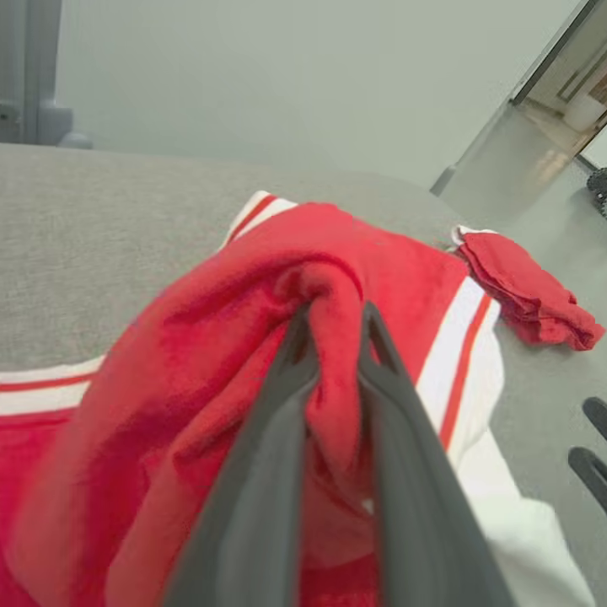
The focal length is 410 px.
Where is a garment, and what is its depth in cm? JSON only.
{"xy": [545, 314], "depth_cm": 38.7}
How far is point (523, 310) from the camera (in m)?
0.395
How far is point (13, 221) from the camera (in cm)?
21.6
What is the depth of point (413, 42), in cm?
72.3
